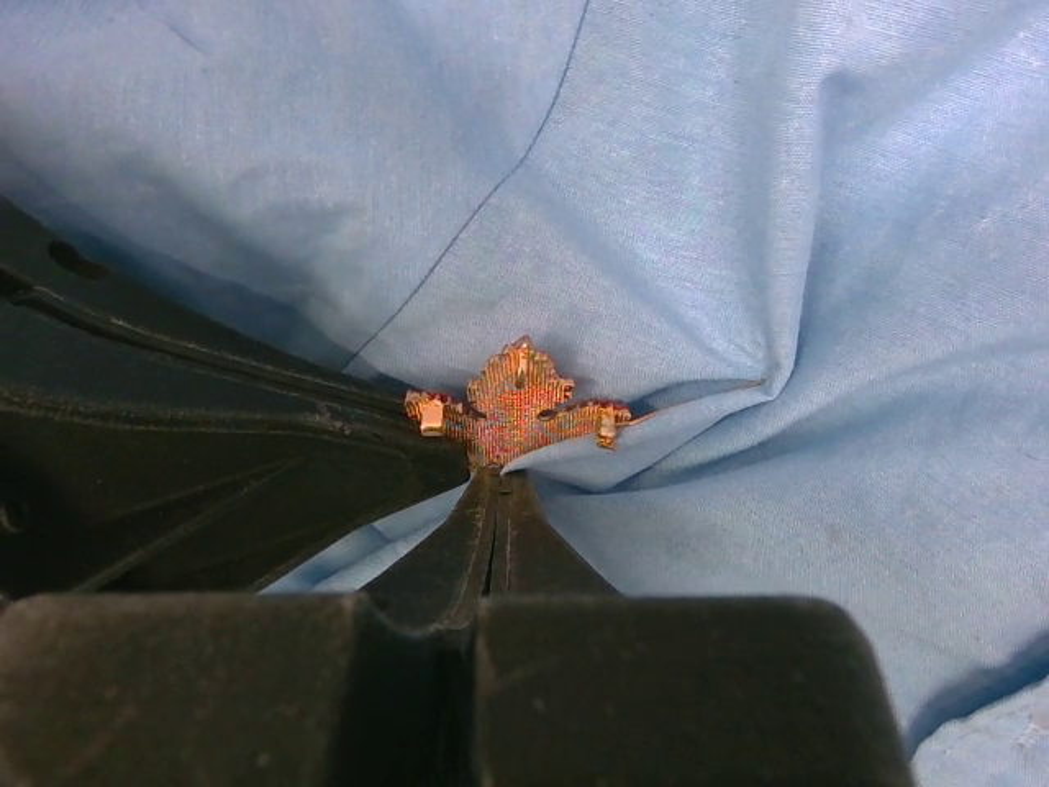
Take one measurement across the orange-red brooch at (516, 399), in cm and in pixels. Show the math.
True size ≈ 2.3 cm
Opposite edges: (508, 344), (524, 453)
Size in the image = √((524 - 508)² + (453 - 344)²) = 110 px
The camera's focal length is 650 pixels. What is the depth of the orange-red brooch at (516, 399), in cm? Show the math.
Distance from the camera = focal length × true size / size in the image = 650 × 2.3 / 110 = 13.6 cm
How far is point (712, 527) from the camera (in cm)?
13.4
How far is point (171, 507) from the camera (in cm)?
11.3
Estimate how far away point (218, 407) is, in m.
0.107
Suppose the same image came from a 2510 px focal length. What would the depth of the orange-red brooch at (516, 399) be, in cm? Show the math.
Distance from the camera = focal length × true size / size in the image = 2510 × 2.3 / 110 = 52.5 cm
